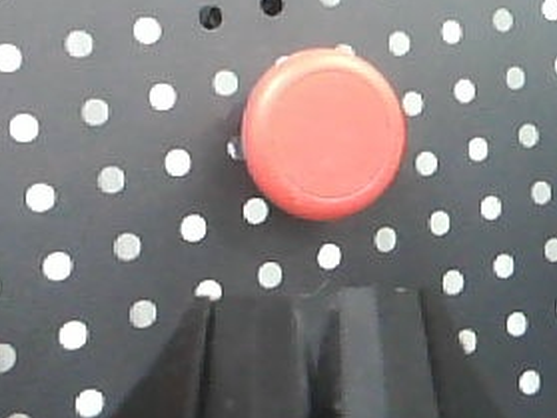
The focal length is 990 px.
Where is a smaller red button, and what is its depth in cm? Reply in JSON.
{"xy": [324, 135], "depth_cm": 22.1}
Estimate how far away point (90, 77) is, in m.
0.222
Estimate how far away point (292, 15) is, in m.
0.239
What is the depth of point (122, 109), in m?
0.224
